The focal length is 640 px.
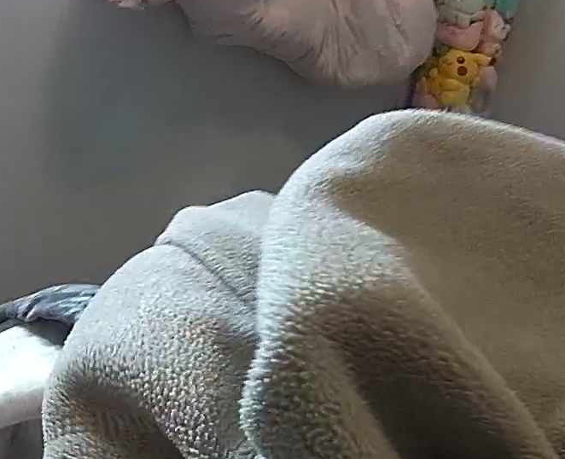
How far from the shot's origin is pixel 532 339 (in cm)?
17.4

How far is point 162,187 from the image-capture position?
147.8 centimetres

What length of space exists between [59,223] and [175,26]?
48.3 cm

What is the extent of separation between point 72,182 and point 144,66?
283 millimetres

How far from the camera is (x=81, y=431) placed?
0.158 m

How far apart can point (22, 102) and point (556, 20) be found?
1654 mm

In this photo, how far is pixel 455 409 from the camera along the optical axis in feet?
0.420

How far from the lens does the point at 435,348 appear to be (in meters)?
0.129

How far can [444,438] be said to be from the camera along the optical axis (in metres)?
0.130

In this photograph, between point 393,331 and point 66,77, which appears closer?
point 393,331

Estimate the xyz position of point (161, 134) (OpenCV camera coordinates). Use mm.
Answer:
(-272, -220, 1428)

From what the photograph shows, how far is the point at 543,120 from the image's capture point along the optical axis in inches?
79.39

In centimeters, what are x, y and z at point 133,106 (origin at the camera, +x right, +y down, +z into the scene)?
(-31.9, -27.2, 134.3)

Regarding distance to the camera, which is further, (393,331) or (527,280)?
(527,280)

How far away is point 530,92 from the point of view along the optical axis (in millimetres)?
2035

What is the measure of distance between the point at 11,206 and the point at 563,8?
1.755 meters

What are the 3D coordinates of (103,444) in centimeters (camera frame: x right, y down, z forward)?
(-4.7, 5.4, 15.6)

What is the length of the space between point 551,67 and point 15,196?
65.77 inches

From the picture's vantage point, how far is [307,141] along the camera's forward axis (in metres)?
1.801

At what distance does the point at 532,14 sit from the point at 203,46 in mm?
1201

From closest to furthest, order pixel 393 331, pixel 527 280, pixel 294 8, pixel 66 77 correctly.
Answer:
pixel 393 331
pixel 527 280
pixel 66 77
pixel 294 8

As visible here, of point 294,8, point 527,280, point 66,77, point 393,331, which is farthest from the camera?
point 294,8
